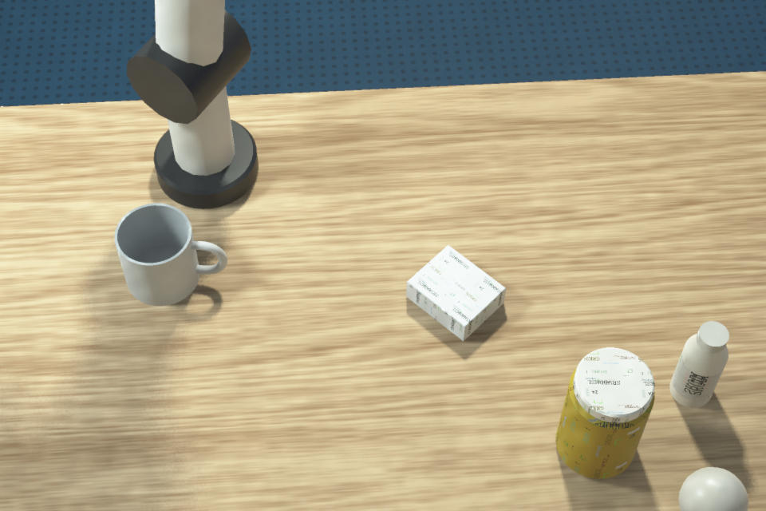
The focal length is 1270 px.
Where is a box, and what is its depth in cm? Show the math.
Position in the image: (456, 292)
Opposite edges: (424, 267), (488, 317)
Apparent size = √((488 - 424)² + (317 - 267)²) = 81 px
Actual size ≈ 9.1 cm
Depth = focal length × actual size / apparent size = 1270 × 9.1 / 81 = 142.7 cm
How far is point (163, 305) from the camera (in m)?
1.418
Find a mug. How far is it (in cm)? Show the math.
Position in the image: (159, 243)
Opposite edges: (131, 211), (192, 291)
Apparent size = √((192 - 131)² + (291 - 211)²) = 101 px
Actual size ≈ 11.1 cm
Depth = focal length × actual size / apparent size = 1270 × 11.1 / 101 = 139.6 cm
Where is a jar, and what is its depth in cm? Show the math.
Position in the image: (605, 413)
Opposite edges: (564, 402), (646, 423)
Apparent size = √((646 - 564)² + (423 - 402)²) = 85 px
Actual size ≈ 8.1 cm
Depth = focal length × actual size / apparent size = 1270 × 8.1 / 85 = 121.0 cm
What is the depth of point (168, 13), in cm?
126.5
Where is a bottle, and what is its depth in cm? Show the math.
Position in the image: (700, 366)
Opposite edges: (681, 355), (721, 372)
Apparent size = √((721 - 681)² + (372 - 355)²) = 43 px
Actual size ≈ 4.4 cm
Depth = focal length × actual size / apparent size = 1270 × 4.4 / 43 = 130.0 cm
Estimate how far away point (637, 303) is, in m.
1.425
